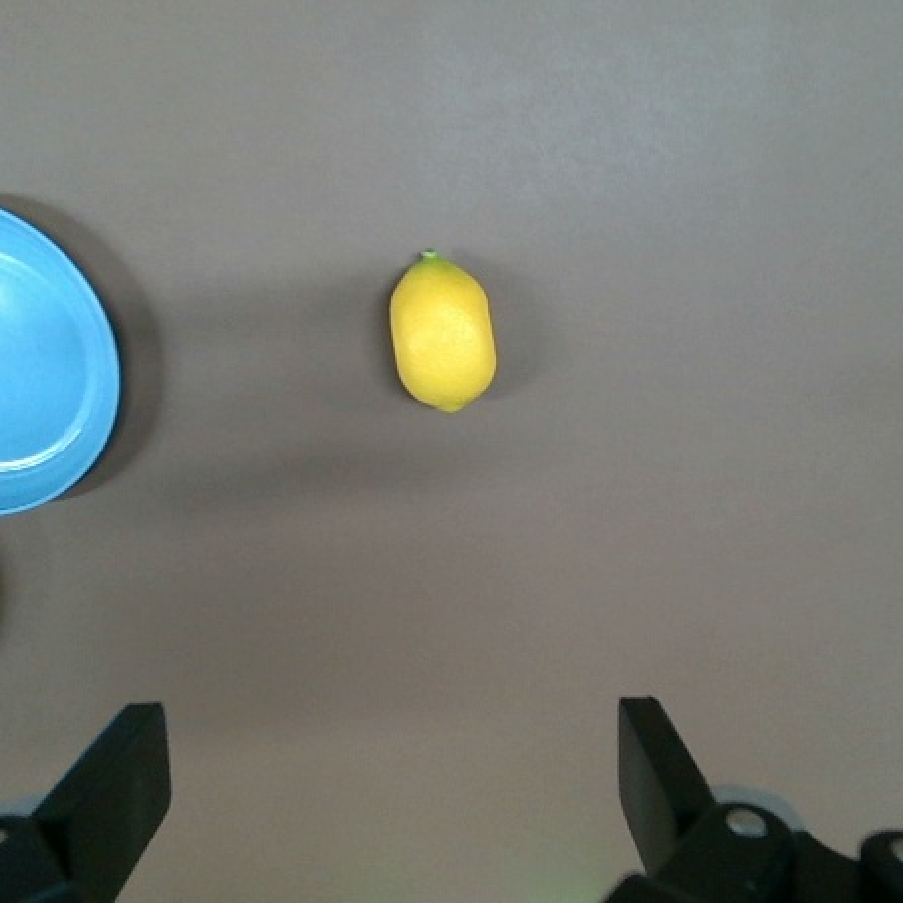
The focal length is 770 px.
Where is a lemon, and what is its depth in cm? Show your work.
Pixel: (443, 328)
Endpoints: (432, 250), (452, 411)
Apparent size = sqrt((452 - 432)**2 + (411 - 250)**2) = 162 px
True size ~ 9.5 cm
Depth = focal length * true size / apparent size = 770 * 9.5 / 162 = 45.2 cm
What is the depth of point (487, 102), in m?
0.440
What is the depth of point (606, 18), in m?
0.427
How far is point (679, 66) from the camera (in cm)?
43.4
